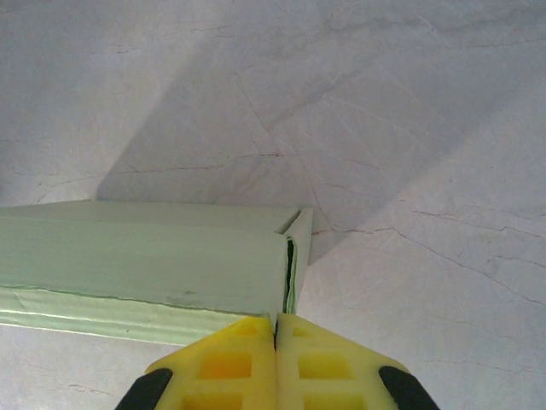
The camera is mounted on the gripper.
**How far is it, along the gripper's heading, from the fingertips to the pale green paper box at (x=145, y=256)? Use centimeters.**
The pale green paper box at (x=145, y=256): 2.6 centimeters.

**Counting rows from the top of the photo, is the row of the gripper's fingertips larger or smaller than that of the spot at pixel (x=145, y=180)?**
The row number is larger for the gripper's fingertips.

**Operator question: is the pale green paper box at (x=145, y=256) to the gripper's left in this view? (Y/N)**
Y

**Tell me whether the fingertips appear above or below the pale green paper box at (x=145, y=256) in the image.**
The fingertips appear below the pale green paper box at (x=145, y=256) in the image.

